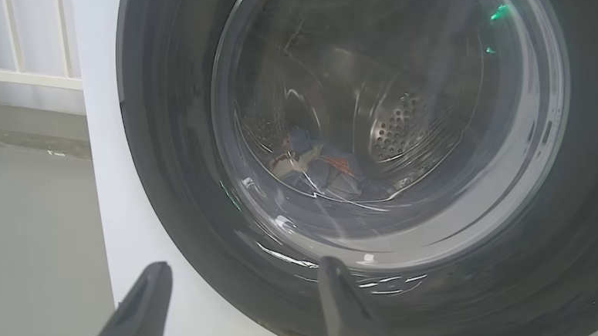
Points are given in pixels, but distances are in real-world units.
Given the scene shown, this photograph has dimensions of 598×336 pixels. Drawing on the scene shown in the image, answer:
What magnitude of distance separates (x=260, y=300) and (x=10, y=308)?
0.557m

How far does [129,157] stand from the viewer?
0.433 meters

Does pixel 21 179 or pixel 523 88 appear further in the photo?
pixel 21 179

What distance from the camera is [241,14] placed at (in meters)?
0.393

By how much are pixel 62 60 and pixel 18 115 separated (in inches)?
12.34

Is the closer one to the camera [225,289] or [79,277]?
[225,289]

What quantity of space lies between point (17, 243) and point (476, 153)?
0.964 meters

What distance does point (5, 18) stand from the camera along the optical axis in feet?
3.716

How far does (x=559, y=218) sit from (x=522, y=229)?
0.036 m

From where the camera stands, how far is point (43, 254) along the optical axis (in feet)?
2.594

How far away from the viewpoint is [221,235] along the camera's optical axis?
429 mm

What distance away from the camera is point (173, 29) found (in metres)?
0.368

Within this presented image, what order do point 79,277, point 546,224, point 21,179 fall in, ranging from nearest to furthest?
1. point 546,224
2. point 79,277
3. point 21,179

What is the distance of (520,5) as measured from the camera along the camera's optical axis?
386 mm

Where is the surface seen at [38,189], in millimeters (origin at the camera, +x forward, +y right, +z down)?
(1046, -779, 59)

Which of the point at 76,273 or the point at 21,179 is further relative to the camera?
the point at 21,179

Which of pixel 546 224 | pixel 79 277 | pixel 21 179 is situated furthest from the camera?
pixel 21 179

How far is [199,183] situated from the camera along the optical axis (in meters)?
0.416

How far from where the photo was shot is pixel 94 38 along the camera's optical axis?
38.5cm

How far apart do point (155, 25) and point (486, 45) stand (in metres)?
0.317

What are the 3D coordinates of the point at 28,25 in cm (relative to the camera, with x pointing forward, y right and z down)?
(114.6, -84.2, -45.0)

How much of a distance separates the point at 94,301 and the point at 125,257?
0.963ft

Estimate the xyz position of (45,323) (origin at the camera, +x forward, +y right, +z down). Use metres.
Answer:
(0.610, -0.471, 0.285)
